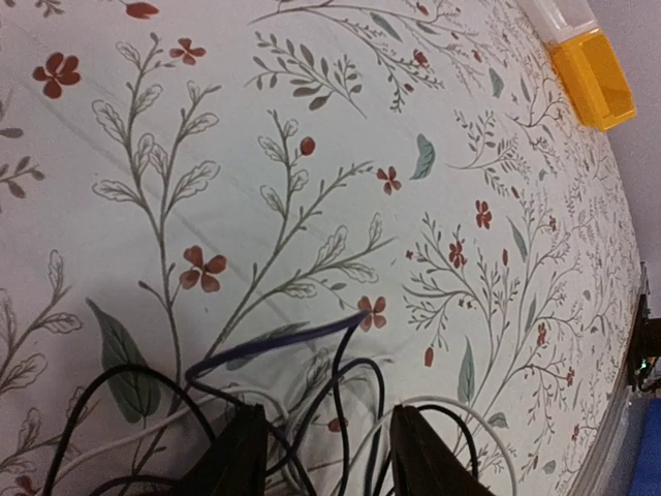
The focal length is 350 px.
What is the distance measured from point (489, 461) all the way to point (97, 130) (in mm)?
227

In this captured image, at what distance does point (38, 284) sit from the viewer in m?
0.07

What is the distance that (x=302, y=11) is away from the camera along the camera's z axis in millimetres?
135

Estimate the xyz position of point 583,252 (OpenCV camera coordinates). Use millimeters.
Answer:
(236, 9, 266)

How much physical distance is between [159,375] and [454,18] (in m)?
0.28

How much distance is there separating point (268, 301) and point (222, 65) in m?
0.08

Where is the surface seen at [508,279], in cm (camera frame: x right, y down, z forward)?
(10.3, 2.1, 18.1)

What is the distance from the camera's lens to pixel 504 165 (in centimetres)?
20.1

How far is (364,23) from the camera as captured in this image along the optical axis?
6.12 inches

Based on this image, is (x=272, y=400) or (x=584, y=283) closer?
(x=272, y=400)

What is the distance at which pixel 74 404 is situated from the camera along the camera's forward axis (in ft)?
0.23

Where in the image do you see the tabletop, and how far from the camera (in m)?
[311, 124], 0.126 m

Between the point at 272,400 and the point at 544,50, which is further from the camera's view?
the point at 544,50

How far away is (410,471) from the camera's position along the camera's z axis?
7.5 cm

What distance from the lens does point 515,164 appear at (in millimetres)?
211

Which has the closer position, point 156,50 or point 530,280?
point 156,50

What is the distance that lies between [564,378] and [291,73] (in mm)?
272

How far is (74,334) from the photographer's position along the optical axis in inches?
2.93
